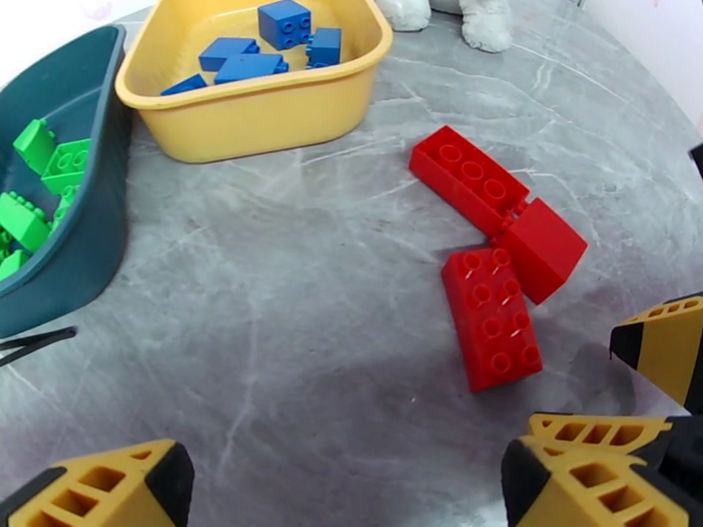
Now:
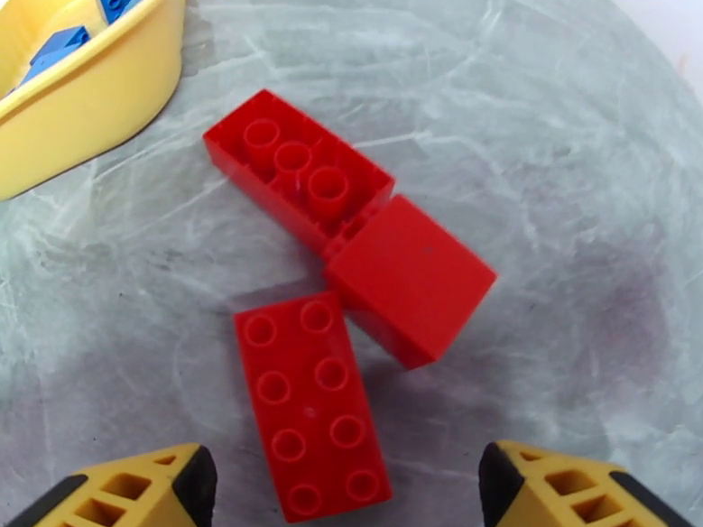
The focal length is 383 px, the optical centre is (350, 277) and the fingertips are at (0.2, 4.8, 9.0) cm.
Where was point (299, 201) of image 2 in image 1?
[477, 197]
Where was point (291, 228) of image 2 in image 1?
[470, 213]
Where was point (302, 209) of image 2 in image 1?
[484, 200]
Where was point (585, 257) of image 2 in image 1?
[627, 254]
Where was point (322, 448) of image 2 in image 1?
[509, 331]
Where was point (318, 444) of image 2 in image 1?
[507, 328]
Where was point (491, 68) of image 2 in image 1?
[565, 129]
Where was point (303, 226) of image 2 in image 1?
[485, 209]
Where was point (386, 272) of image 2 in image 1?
[539, 235]
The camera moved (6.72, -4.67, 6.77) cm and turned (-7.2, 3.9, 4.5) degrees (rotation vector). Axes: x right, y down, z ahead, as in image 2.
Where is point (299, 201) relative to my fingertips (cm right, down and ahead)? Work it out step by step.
Same point in image 1: (477, 197)
Lens distortion: too large to triangulate
Depth by eye ≈ 12.4 cm
Right of the camera = (x − centre x) × depth / focal length = (299 − 350) × 12.4 / 383 = -1.7 cm
Down from the camera = (y − centre y) × depth / focal length = (201 − 277) × 12.4 / 383 = -2.5 cm
From the fingertips = (right, down, depth) − fingertips = (-1.7, -2.5, 12.4) − (0.2, 4.8, 9.0) = (-1.9, -7.3, 3.4) cm
If I closed now, would that point be between the fingertips? no
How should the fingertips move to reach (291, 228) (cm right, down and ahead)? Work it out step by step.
Same point in image 1: (470, 213)
Lens distortion: small
Without the rotation = (470, 213) rotated by (7.2, -3.9, -4.5) degrees = (438, 155)
Shift in x = 438 − 291 = 147 px
Pixels from centre = 438 − 350 = 88 px
Depth = (focal length × move right − pixels from centre × move ahead) / shift = (383 × 6.72 − 88 × 6.77) / 147 = (2573.76 − 595.76) / 147 = 1978 / 147 = 13.5 cm
Right of the camera = (x − centre x) × depth / focal length = (291 − 350) × 13.5 / 383 = -2.1 cm
Down from the camera = (y − centre y) × depth / focal length = (228 − 277) × 13.5 / 383 = -1.7 cm
From the fingertips = (right, down, depth) − fingertips = (-2.1, -1.7, 13.5) − (0.2, 4.8, 9.0) = (-2.3, -6.5, 4.5) cm
If I closed now, would that point be between the fingertips? no
